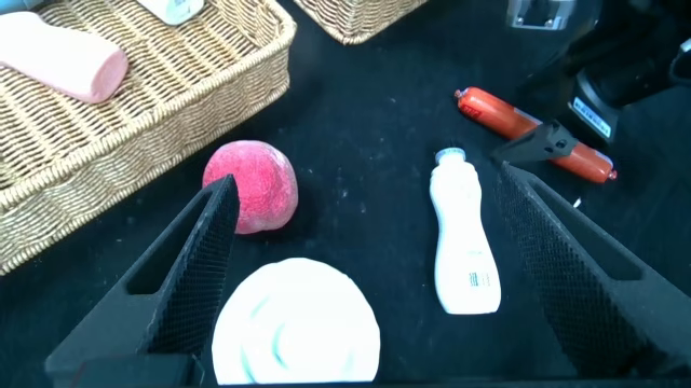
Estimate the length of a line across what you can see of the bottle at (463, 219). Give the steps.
Physical span ~ 13.7 cm
Endpoints: (460, 149), (469, 314)
Apparent span = sqrt((469 - 460)**2 + (314 - 149)**2) = 165 px
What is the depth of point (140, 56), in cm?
31.5
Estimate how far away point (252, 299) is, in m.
0.22
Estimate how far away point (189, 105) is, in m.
0.24
